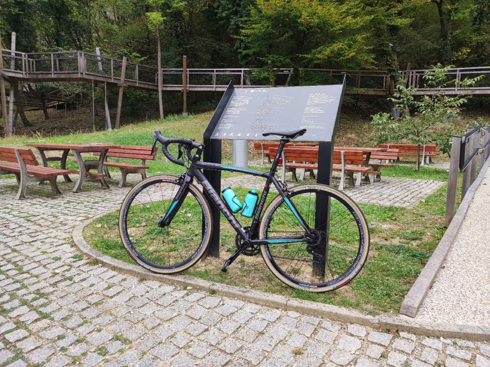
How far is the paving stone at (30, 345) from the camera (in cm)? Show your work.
Endpoints: (22, 350), (40, 341)
True size ≈ 13.3 cm
Size in the image = √((40 − 22)² + (350 − 341)²) = 20 px
Focal length ≈ 360 px
Depth = focal length × true size ÷ size in the image = 360 × 13.3 ÷ 20 = 239.4 cm
